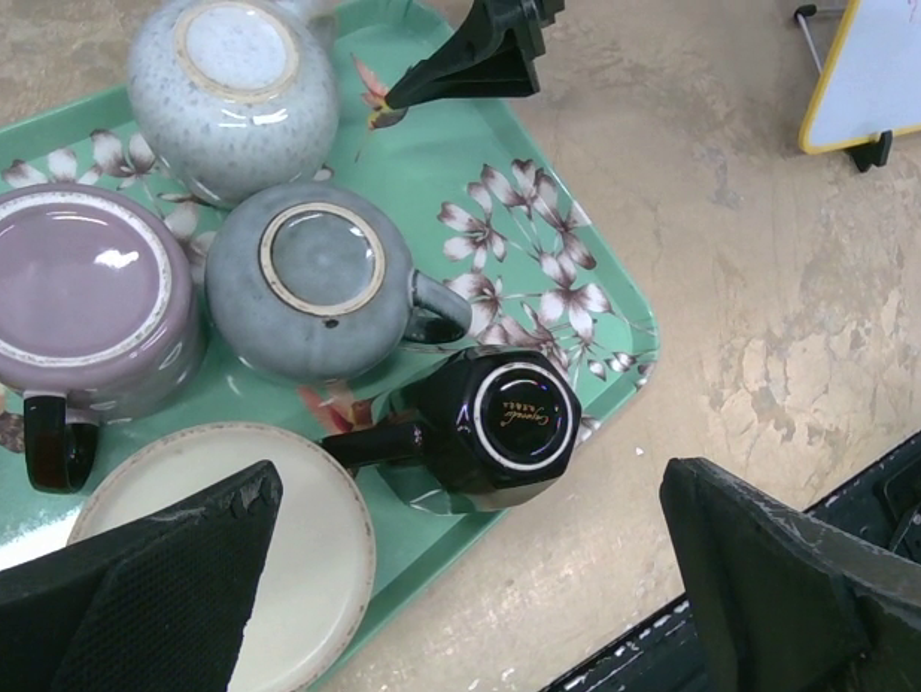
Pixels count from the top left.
Stitching this image onto the right end of a panorama, would the purple mug seen at x=63, y=279 sit nearer the stitch line than the far edge?
yes
Counting pixel rows from the top of the image, which of the black mug seen at x=467, y=446 or the purple mug seen at x=63, y=279 has the lower row index?
the purple mug
An arrow in the image starts at the purple mug seen at x=63, y=279 and ends at the black mug seen at x=467, y=446. Ignoring vertical movement, which way does it point, left or right?
right
